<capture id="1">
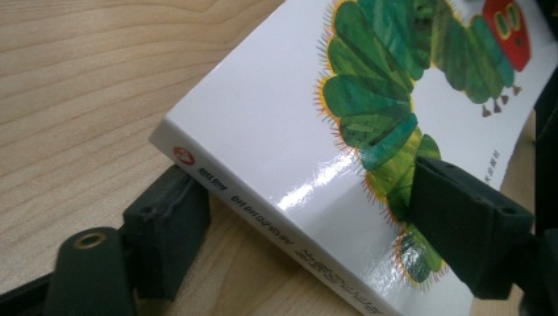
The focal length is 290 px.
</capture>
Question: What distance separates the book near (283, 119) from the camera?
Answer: I'd estimate 8 cm.

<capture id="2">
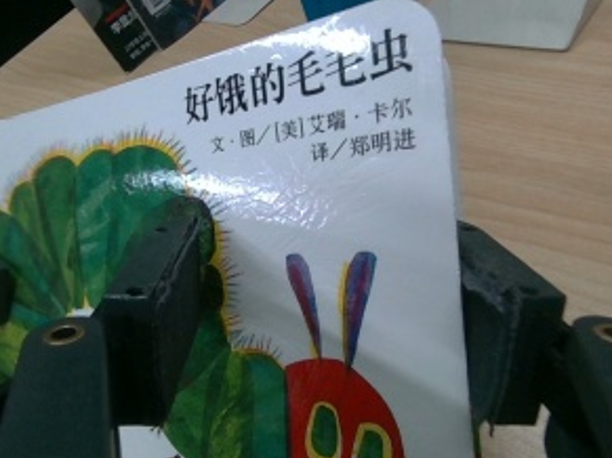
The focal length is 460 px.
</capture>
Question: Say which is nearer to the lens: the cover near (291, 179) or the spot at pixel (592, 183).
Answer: Pretty sure it's the cover near (291, 179).

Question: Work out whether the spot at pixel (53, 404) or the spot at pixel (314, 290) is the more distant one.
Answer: It would be the spot at pixel (314, 290).

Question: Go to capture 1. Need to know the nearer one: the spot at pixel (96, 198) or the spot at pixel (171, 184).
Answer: Should be the spot at pixel (171, 184).

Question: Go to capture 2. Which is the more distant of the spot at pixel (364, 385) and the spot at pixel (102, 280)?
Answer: The spot at pixel (102, 280), it's more distant.

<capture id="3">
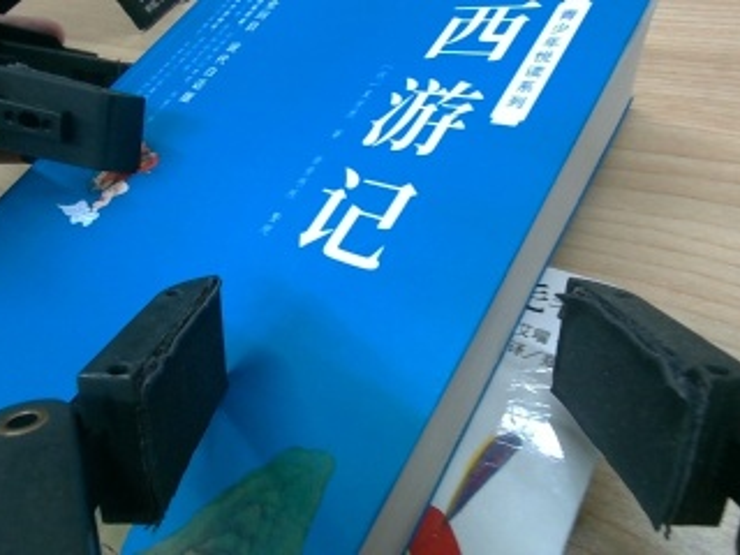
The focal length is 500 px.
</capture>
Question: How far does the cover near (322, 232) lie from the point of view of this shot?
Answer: Close to 10 cm.

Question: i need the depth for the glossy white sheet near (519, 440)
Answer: About 11 cm from the camera.

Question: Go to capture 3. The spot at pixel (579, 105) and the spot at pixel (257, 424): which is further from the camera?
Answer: The more distant is the spot at pixel (579, 105).

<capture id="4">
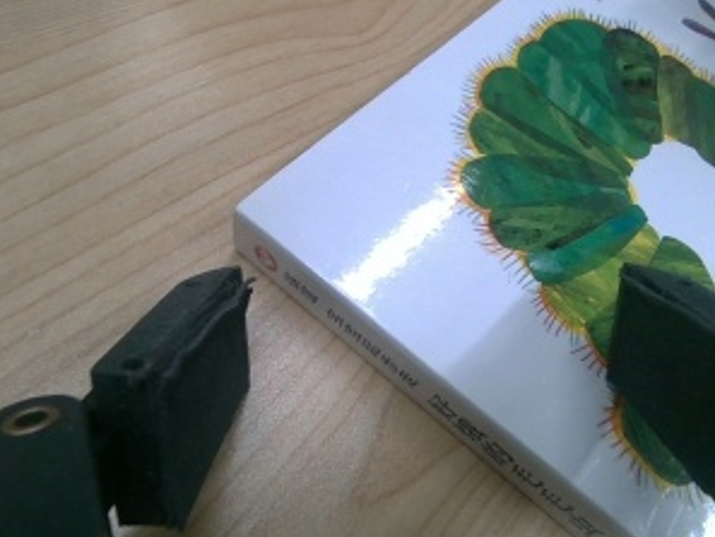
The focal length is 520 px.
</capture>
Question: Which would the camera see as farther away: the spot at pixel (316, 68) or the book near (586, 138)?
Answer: That's the spot at pixel (316, 68).

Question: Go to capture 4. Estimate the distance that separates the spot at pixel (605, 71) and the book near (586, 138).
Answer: The distance is about 4 cm.

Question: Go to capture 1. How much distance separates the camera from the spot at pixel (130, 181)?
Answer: It's about 10 cm away.

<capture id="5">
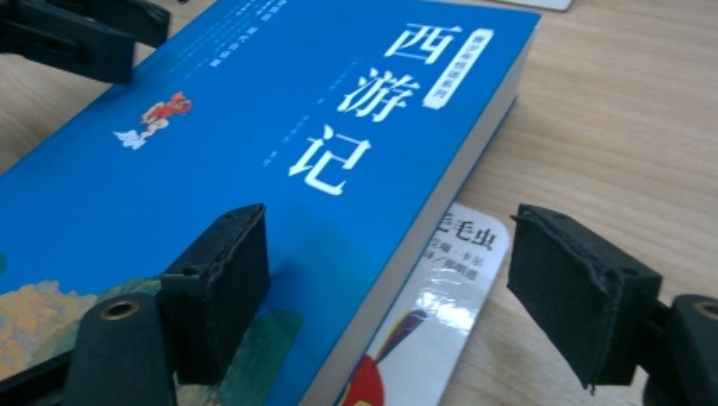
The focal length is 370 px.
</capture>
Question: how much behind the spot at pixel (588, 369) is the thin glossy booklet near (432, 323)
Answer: Something like 6 cm.

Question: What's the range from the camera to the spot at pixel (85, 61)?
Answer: Depth: 16 cm.

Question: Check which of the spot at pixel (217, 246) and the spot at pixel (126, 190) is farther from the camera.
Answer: The spot at pixel (126, 190) is the more distant one.

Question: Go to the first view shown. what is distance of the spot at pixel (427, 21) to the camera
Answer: 13 cm or so.

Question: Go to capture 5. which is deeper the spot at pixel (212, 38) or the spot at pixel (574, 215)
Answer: The spot at pixel (212, 38) is deeper.

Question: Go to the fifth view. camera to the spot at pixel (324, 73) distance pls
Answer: 15 cm or so.

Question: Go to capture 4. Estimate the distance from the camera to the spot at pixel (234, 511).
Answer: About 9 cm from the camera.

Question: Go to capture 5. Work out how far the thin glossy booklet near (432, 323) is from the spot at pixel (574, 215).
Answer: Roughly 7 cm in a straight line.

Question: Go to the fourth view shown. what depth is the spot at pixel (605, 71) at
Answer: Looks like 15 cm.

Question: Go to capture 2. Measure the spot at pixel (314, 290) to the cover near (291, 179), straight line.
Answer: 2 cm

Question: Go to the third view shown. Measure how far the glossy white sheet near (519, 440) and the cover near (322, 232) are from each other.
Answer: I get 6 cm.

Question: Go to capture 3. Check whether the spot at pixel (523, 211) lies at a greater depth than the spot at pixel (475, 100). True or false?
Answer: false

